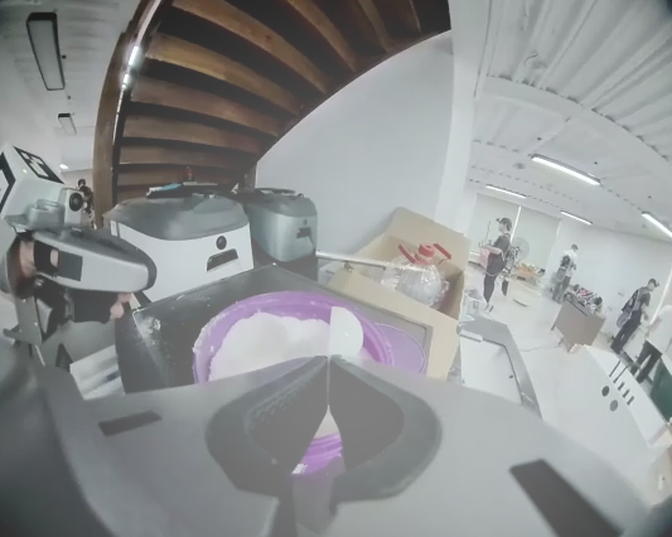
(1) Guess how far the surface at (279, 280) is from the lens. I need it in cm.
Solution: The surface at (279, 280) sits about 60.0 centimetres away.
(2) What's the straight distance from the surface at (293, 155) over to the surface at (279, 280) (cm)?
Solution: Estimated: 136.6 centimetres.
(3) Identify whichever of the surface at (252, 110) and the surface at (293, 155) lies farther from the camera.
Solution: The surface at (293, 155), it's more distant.
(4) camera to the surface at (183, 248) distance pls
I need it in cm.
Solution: That's 51.2 centimetres.
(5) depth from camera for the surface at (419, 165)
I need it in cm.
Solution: It's 115.2 centimetres away.
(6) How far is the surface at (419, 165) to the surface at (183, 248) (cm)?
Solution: That's roughly 139.5 centimetres.
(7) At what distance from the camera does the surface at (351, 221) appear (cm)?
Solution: Its depth is about 148.4 centimetres.
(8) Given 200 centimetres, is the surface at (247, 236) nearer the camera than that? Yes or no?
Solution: Yes
